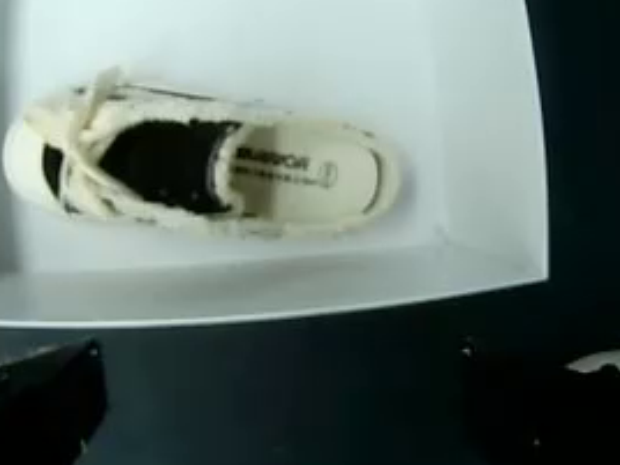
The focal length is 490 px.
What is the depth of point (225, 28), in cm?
34.0
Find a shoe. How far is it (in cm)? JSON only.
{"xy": [116, 149], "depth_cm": 28.5}
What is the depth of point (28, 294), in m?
0.26
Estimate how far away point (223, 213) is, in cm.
27.1
